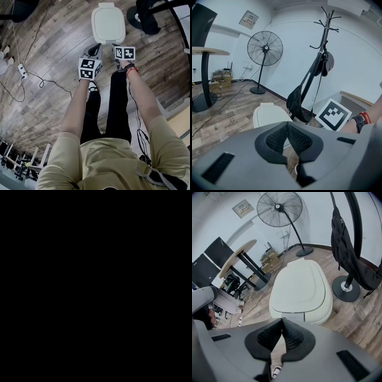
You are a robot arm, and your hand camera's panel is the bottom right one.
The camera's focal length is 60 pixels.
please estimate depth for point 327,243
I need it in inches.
35.4 inches

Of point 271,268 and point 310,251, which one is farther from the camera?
point 271,268

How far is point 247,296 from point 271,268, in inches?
42.3 inches

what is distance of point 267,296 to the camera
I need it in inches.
38.6 inches

